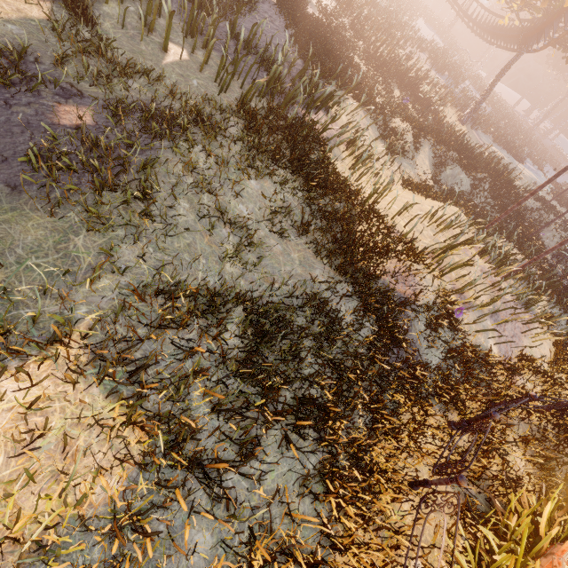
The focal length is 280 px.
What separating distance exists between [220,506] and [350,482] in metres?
2.47

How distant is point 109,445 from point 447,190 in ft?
64.4

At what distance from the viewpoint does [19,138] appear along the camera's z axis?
163 inches

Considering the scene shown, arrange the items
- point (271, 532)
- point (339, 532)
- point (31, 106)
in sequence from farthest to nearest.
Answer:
point (31, 106) > point (339, 532) > point (271, 532)

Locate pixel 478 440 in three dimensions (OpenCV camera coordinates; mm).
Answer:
(4799, 3859, 6996)

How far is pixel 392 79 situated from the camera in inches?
830

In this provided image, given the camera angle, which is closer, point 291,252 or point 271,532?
point 271,532

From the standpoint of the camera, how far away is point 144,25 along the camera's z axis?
281 inches

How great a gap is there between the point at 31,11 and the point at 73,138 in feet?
11.4

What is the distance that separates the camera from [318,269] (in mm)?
6680

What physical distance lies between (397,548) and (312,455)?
83.0 inches

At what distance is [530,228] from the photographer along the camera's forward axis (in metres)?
20.1

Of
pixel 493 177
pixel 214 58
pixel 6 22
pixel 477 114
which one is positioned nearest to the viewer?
pixel 6 22

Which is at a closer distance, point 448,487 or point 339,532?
point 339,532

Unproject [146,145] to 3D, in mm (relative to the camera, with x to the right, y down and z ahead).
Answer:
(-2556, -2589, 5293)

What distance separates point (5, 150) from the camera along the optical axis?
392cm

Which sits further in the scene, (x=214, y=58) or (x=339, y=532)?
(x=214, y=58)

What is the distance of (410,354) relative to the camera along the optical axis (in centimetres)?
686

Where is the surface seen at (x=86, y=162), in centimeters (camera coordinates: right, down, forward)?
(-293, -180, 422)

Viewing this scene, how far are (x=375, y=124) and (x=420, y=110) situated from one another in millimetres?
9678

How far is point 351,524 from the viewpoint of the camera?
3979mm

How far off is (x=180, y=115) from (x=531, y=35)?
32408 mm

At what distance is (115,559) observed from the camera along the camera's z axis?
2.23m
